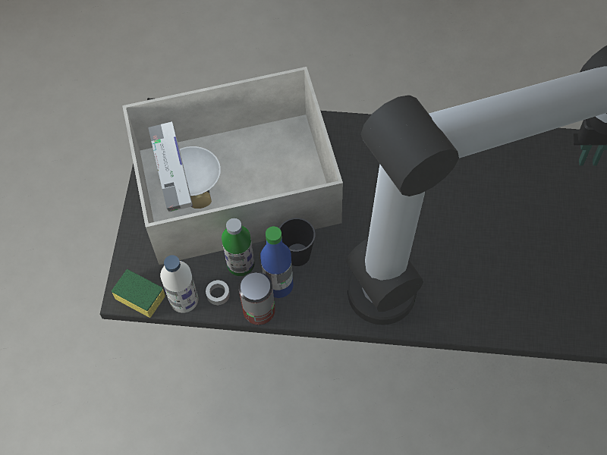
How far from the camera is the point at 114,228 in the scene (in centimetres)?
282.3

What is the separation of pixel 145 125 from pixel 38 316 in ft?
2.933

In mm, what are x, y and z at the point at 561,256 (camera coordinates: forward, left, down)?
(1991, -544, 62)

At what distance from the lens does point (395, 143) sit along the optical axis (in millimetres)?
1433

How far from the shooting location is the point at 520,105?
1546 millimetres

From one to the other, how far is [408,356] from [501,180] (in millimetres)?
719

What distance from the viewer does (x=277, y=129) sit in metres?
2.155

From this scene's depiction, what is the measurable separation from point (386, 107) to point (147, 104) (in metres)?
0.714

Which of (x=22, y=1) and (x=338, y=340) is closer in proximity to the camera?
(x=338, y=340)

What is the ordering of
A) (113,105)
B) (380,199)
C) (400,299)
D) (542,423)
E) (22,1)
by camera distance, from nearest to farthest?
(380,199)
(400,299)
(542,423)
(113,105)
(22,1)

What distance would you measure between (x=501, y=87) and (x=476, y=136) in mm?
1607

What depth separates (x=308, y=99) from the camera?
2068mm

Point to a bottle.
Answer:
(237, 248)

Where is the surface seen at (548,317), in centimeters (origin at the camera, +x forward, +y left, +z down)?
(192.7, -49.9, 18.3)

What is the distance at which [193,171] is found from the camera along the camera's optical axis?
2.047 m

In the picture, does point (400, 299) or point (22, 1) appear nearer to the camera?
point (400, 299)

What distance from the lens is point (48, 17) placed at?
3.214 meters

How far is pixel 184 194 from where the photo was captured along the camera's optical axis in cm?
194.7
